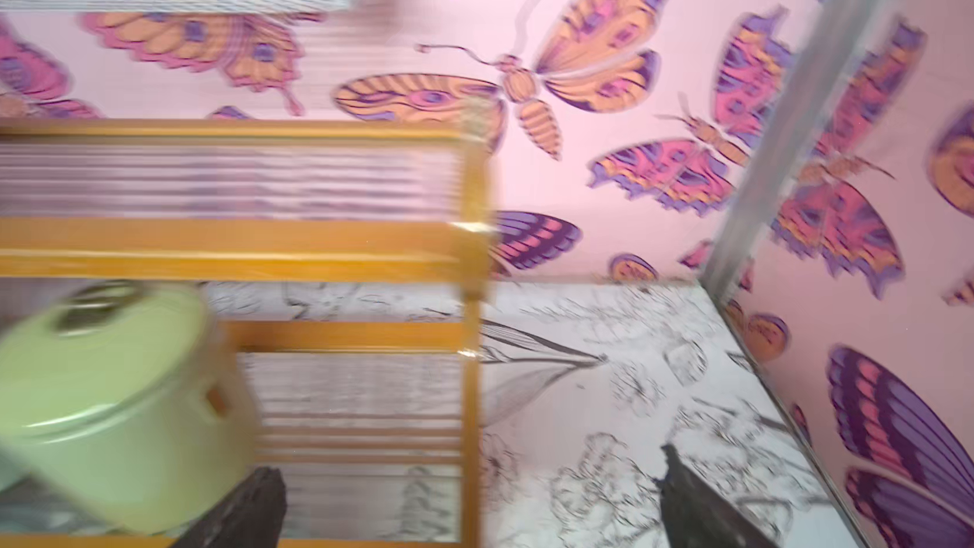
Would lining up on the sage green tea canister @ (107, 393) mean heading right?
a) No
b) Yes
a
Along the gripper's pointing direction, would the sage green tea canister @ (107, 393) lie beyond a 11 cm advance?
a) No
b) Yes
a
